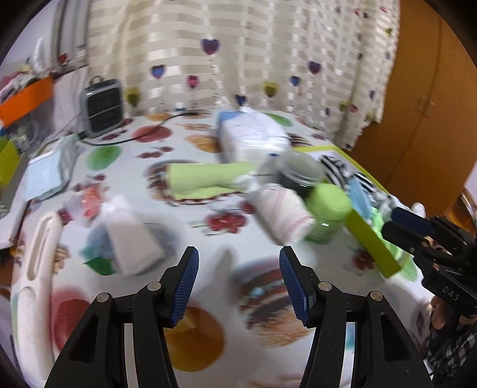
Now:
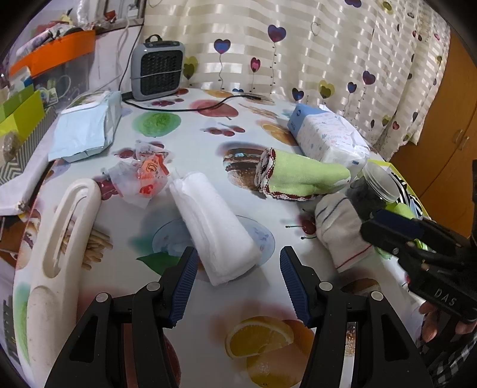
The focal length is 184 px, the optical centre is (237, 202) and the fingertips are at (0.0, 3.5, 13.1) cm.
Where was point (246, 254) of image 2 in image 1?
[145, 251]
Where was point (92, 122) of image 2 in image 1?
[51, 168]
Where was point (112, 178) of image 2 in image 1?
[68, 208]
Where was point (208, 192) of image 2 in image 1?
[124, 209]
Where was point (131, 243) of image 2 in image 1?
[81, 253]
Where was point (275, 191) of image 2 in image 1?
[182, 198]
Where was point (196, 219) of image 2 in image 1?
[113, 231]
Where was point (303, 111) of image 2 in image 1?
[223, 117]
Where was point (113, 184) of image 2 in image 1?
[69, 212]
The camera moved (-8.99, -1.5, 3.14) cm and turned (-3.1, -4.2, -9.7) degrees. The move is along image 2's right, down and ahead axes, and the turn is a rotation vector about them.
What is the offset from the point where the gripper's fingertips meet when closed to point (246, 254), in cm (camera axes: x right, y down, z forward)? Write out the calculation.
In image 1: (145, 251)
Lens distortion: too large to triangulate
Depth by eye: about 13.4 cm
Right of the camera = (x - centre x) * depth / focal length = (246 - 237) * 13.4 / 184 = 0.7 cm
Down from the camera = (y - centre y) * depth / focal length = (254 - 202) * 13.4 / 184 = 3.8 cm
From the fingertips = (right, down, depth) - fingertips = (0.7, 3.8, 13.4) - (0.0, 3.5, 13.1) = (0.7, 0.3, 0.3) cm
Between the fingers? yes
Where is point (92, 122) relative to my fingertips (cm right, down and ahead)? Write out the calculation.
In image 1: (51, 168)
Lens distortion: too large to triangulate
Depth by eye: about 15.3 cm
Right of the camera: about -17.4 cm
Down from the camera: about -9.6 cm
From the fingertips = (right, down, depth) - fingertips = (-17.4, -9.6, 15.3) - (0.0, 3.5, 13.1) = (-17.4, -13.1, 2.2) cm
Between the fingers? no
